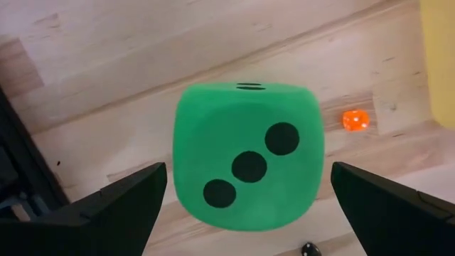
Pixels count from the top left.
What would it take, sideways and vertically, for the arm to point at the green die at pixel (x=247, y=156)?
Go 2mm left and 8mm up.
